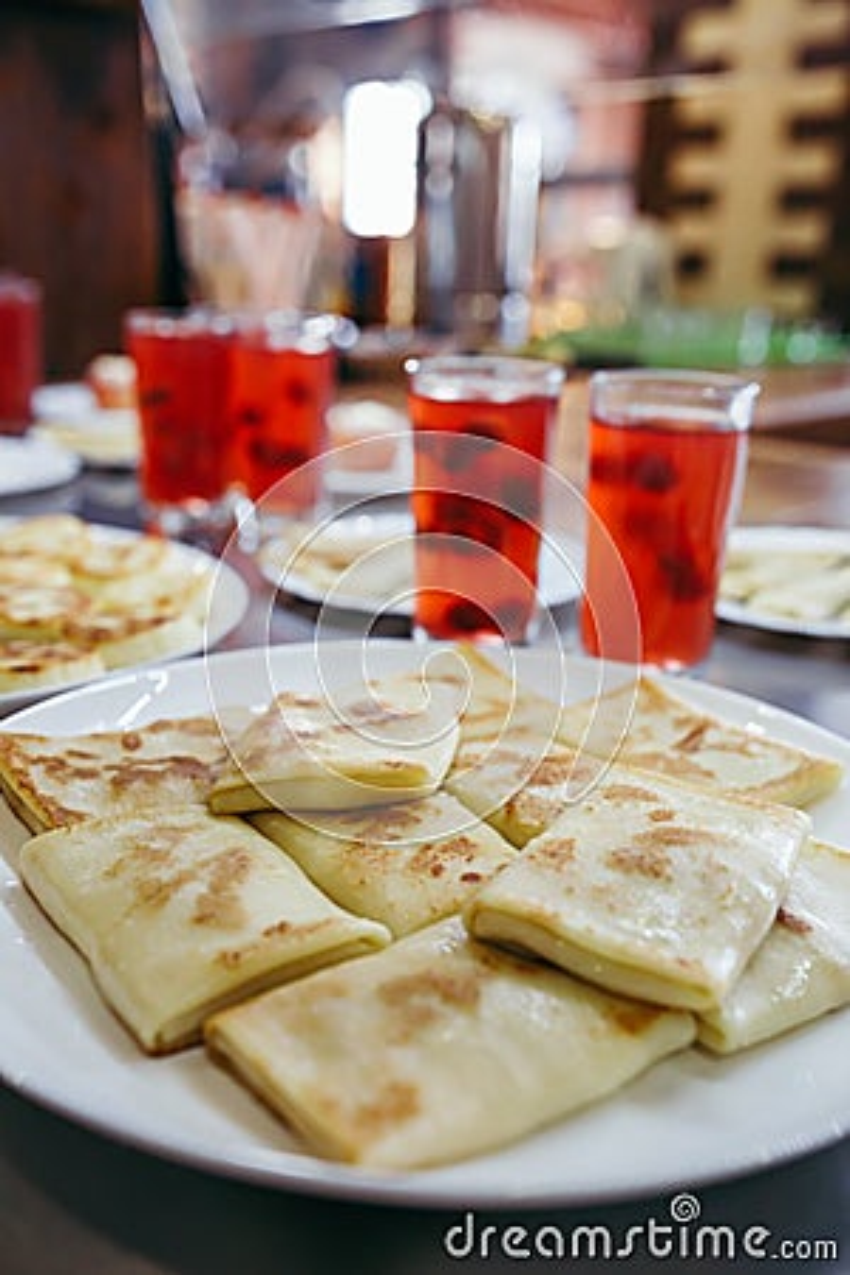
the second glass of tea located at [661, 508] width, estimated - 6.0 centimeters
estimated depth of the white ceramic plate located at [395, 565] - 86.7 centimeters
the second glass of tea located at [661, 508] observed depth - 78.3 centimeters
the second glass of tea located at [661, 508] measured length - 11.7 centimeters
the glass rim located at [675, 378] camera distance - 80.0 centimeters
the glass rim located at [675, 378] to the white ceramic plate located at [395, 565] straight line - 15.3 centimeters
